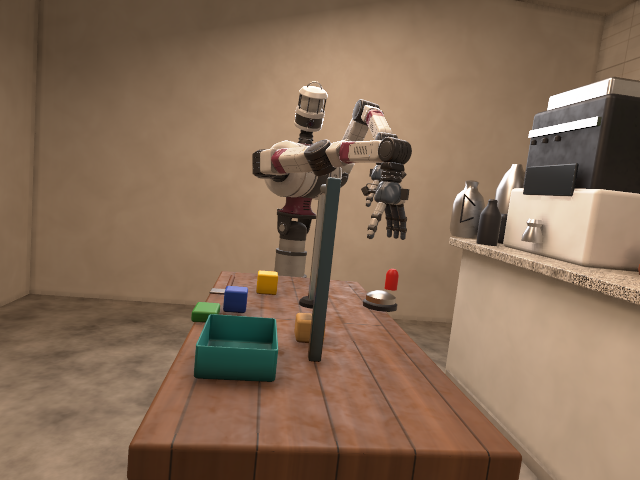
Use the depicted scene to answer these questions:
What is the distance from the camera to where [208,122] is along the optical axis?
12.448ft

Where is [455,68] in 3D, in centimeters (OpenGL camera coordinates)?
(126.6, 160.2, -400.4)

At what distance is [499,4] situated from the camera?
3.981 metres

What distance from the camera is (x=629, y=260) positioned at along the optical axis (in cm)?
197.2

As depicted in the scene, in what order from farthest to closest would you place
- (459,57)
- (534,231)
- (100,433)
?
(459,57) → (534,231) → (100,433)

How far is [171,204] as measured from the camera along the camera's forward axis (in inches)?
151.25

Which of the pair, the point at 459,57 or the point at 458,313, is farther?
the point at 459,57

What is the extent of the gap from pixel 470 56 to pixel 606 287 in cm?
310.0

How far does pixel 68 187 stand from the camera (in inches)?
146.40

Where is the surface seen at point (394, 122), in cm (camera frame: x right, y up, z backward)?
(69.5, 109.6, -399.7)

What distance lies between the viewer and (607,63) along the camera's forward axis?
13.265ft

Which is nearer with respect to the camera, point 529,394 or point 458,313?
point 529,394

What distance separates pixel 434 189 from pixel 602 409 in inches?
107.82

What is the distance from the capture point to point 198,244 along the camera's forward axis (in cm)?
391.5

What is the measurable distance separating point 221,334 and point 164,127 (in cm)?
335.1

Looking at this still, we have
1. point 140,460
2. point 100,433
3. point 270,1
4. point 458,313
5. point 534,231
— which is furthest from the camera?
point 270,1

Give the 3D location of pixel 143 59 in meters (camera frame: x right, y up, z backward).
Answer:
(-1.510, 1.544, -3.666)

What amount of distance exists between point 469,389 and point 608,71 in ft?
11.081

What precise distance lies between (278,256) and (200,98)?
2428mm

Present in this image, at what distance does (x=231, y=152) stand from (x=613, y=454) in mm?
3342

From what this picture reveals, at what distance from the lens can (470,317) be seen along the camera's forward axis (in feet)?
8.824

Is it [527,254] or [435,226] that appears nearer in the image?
[527,254]

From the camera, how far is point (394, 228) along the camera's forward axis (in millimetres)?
1277
